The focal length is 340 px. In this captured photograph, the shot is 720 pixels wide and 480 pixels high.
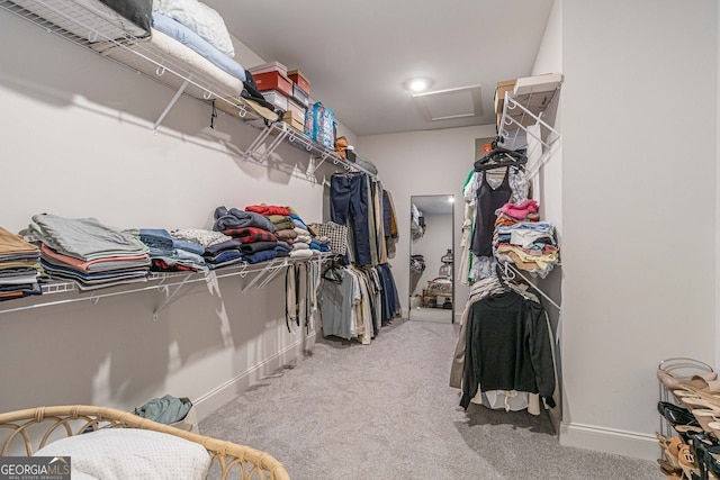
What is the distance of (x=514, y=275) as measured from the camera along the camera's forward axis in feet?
7.74

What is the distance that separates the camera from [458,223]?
455cm

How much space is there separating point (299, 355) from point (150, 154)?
215 cm

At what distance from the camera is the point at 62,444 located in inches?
30.2

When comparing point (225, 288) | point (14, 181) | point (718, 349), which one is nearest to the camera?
point (14, 181)

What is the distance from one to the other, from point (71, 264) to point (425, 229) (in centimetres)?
402

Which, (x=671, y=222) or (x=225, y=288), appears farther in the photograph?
(x=225, y=288)

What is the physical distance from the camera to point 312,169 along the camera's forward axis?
3506 mm

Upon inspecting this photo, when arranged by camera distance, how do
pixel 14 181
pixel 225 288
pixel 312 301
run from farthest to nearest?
pixel 312 301 → pixel 225 288 → pixel 14 181

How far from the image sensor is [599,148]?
1.82 meters

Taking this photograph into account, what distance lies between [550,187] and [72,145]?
8.16 feet

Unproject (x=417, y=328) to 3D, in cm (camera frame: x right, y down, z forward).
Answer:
(71, 109, 421)

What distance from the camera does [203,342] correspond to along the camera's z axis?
7.04 ft

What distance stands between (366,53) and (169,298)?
7.42 ft

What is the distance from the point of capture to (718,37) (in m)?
1.68

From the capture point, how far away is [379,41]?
254 cm

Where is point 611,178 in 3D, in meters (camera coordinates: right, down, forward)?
(1.32, -0.33, 1.80)

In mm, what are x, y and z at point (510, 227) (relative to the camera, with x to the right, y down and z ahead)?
(898, -74, 2049)

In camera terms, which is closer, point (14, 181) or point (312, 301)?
point (14, 181)

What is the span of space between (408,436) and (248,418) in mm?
975

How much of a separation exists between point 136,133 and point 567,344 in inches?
99.2

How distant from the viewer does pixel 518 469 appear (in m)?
1.66

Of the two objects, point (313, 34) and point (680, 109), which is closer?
point (680, 109)
